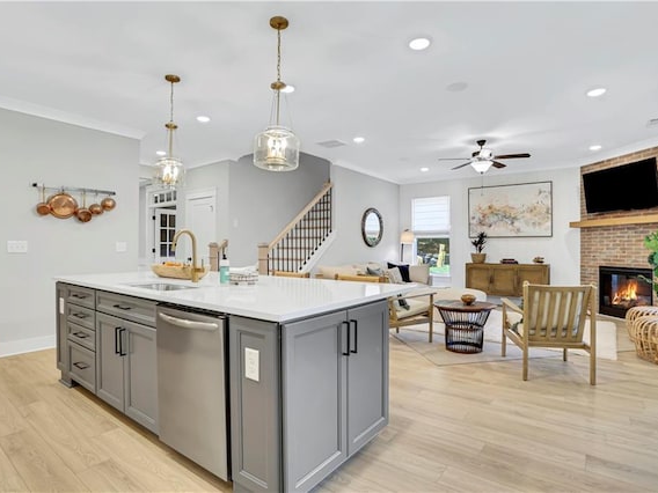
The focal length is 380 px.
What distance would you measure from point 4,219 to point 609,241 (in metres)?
8.72

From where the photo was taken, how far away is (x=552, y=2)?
2501 millimetres

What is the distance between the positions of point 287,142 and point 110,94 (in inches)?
91.0

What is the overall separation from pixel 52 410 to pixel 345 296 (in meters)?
2.39

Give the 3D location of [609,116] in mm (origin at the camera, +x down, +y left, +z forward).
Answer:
(-1577, -3398, 4678)

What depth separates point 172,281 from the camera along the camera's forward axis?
2.94 m

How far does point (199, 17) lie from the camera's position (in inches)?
103

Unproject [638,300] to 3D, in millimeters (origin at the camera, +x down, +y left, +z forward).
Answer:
(851, -4891, 6112)

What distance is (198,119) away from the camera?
4.76m

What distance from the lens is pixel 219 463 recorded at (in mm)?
1859

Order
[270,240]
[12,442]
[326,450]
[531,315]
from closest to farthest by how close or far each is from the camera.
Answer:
1. [326,450]
2. [12,442]
3. [531,315]
4. [270,240]

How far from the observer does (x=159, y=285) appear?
283 cm

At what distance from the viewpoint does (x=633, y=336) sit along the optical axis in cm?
420

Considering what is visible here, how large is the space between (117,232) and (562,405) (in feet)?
17.2

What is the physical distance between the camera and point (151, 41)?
2913 millimetres

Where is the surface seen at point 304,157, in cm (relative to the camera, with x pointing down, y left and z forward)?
(-191, 54, 823)

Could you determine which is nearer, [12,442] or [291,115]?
[12,442]

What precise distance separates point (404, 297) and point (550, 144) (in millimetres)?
3472

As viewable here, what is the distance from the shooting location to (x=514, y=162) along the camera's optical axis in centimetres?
721

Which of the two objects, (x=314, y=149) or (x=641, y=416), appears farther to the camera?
(x=314, y=149)

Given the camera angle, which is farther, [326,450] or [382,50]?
[382,50]

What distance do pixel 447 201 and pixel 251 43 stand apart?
667 cm

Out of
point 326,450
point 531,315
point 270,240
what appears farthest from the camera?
point 270,240
